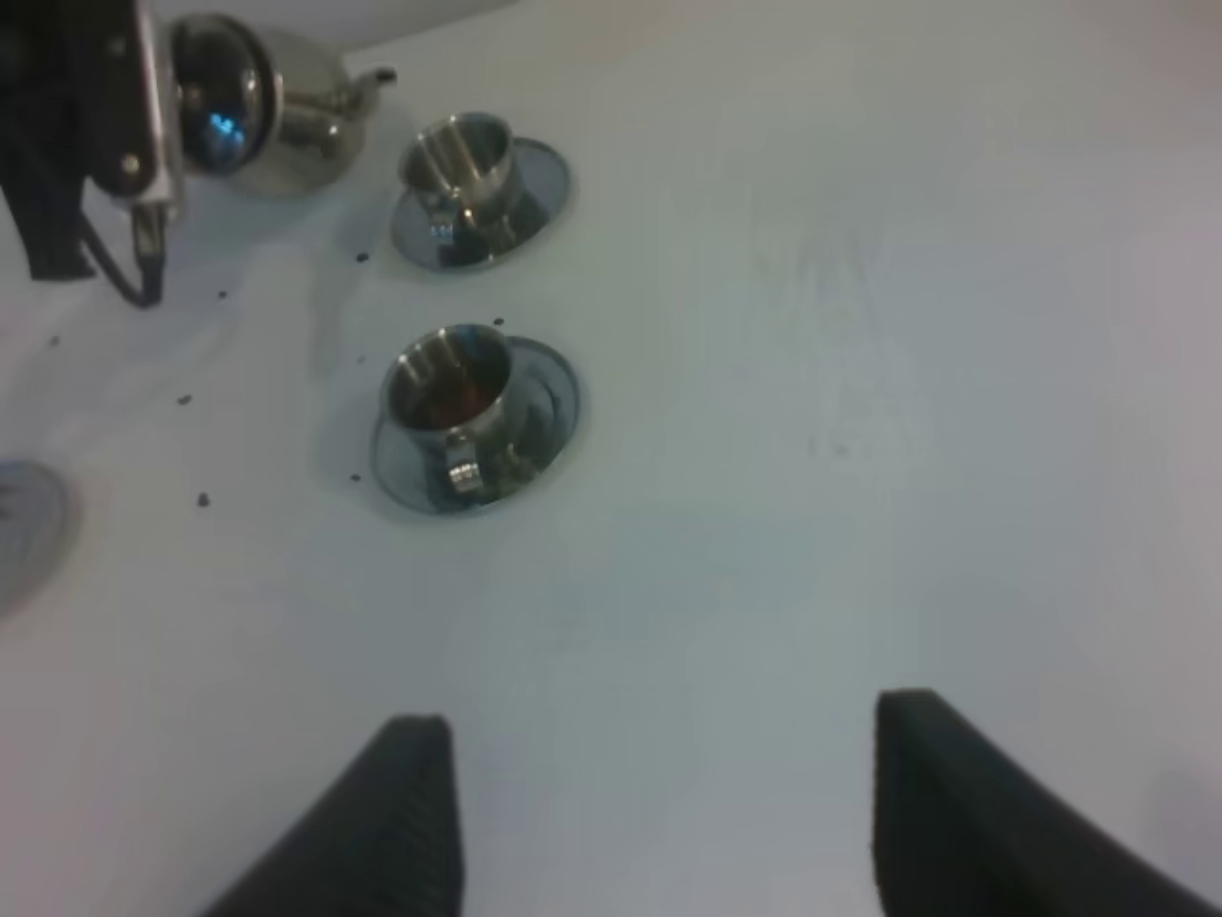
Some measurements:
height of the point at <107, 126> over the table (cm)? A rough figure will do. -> 17 cm.
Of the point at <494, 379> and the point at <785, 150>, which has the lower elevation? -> The point at <785, 150>.
